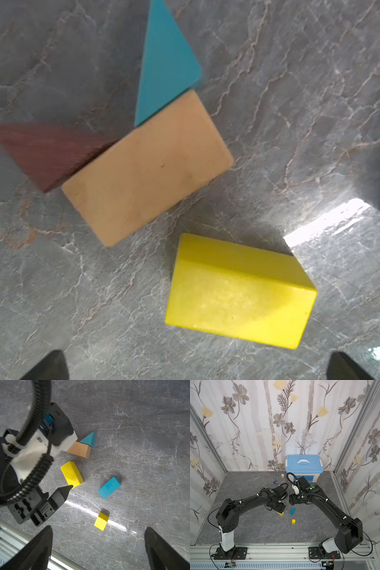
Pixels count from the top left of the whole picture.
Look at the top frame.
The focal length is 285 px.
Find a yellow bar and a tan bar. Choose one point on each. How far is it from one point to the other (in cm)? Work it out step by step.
Yellow bar: at (239, 292), depth ≈ 11.2 cm
Tan bar: at (147, 167), depth ≈ 9.9 cm
Gap in the image plane ≈ 5.6 cm
Depth gap = 11.2 - 9.9 = 1.3 cm
Straight-line distance = √(gap in the image plane² + depth gap²) = √(5.6² + 1.3²) = 5.7 cm
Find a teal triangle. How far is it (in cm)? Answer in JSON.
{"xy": [164, 60], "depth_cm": 9.0}
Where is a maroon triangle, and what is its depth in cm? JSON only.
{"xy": [48, 155], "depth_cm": 9.8}
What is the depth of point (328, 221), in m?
0.136
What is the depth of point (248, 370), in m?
0.162
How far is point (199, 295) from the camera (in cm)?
11.2
